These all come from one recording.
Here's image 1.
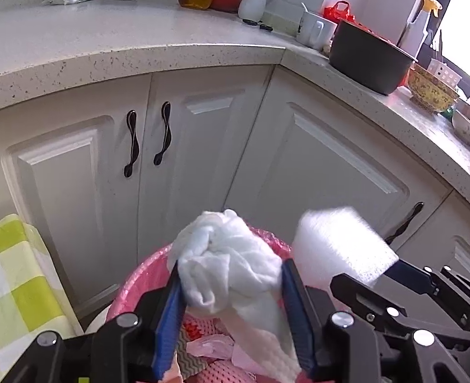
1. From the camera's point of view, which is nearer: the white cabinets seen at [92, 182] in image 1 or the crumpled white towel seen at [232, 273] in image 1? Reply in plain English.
the crumpled white towel
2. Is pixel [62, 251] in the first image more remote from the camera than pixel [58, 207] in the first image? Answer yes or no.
yes
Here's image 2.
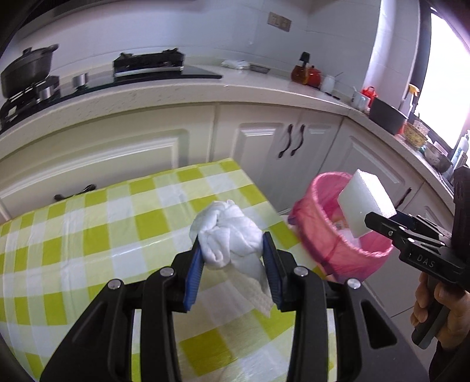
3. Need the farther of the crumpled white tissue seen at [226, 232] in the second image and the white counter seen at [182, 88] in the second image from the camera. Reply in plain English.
The white counter, by depth.
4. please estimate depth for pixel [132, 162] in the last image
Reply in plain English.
The depth is 35.7 cm.
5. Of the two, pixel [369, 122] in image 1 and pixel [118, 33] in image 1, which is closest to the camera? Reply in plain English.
Pixel [118, 33] in image 1.
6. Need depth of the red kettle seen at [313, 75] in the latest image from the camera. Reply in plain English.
Roughly 78.2 cm.
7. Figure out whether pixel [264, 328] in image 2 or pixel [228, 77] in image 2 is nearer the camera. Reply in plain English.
That would be pixel [264, 328] in image 2.
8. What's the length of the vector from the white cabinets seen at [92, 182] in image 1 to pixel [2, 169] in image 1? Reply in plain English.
16.1 cm or so.
